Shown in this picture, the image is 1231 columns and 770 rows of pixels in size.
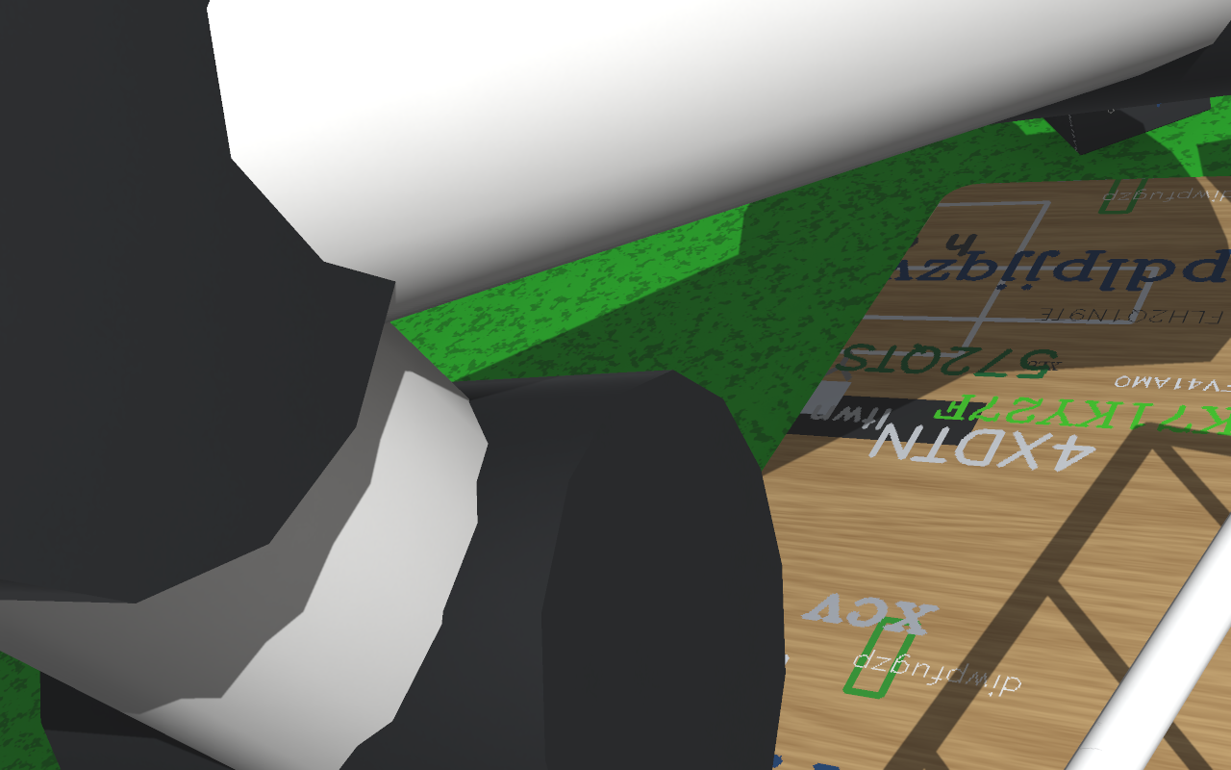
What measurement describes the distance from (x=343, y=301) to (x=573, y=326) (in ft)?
1.75

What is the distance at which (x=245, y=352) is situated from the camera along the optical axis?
7.71 inches

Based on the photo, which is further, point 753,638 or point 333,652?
point 753,638

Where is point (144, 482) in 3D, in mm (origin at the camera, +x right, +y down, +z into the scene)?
(-53, 11, 180)

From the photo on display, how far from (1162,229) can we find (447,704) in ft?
1.56

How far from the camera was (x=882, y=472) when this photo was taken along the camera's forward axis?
578 millimetres

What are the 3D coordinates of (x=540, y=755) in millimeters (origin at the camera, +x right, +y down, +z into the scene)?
(-12, 59, 254)

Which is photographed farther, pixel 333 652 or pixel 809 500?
pixel 809 500

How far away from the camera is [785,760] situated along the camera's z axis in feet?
1.57

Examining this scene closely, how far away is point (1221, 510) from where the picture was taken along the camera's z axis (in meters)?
0.51

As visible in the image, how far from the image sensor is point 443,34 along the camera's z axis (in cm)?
20.8

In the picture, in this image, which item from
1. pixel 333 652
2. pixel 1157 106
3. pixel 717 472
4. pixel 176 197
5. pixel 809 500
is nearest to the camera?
pixel 176 197

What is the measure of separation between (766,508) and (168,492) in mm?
176

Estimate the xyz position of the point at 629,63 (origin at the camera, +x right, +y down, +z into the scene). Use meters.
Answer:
(0.002, -0.045, 0.224)

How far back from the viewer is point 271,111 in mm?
197

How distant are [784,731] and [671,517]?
212 mm

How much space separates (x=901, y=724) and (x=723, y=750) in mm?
177

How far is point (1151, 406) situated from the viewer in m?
0.56

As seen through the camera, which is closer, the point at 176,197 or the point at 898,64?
the point at 176,197

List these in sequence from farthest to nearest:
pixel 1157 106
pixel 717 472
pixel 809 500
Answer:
pixel 1157 106 > pixel 809 500 > pixel 717 472

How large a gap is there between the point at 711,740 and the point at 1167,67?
16.4cm

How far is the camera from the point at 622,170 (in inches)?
9.16

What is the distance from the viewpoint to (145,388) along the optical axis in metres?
0.18
